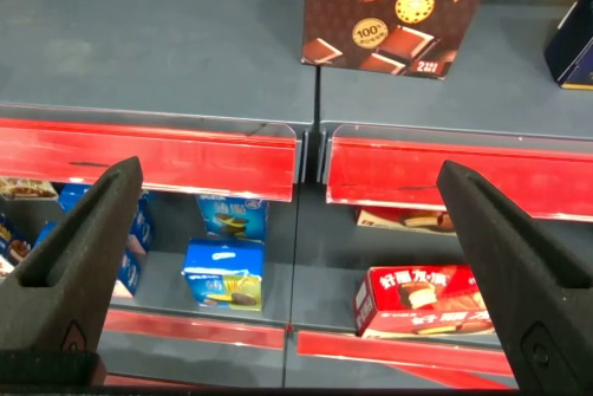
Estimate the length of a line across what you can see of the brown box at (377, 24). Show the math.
Physical size ~ 9.1 cm
Edge pixels: (304, 24), (469, 24)
Size in pixels = 469 - 304 = 165 px
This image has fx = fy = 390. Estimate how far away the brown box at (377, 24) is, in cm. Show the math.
Distance = focal length * physical size / size in pixels = 390 * 9.1 / 165 = 21.5 cm
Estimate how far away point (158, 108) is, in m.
0.233
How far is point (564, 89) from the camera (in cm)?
23.3
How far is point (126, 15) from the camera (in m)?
0.295
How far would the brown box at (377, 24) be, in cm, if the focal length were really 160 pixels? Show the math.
Distance = focal length * physical size / size in pixels = 160 * 9.1 / 165 = 8.8 cm
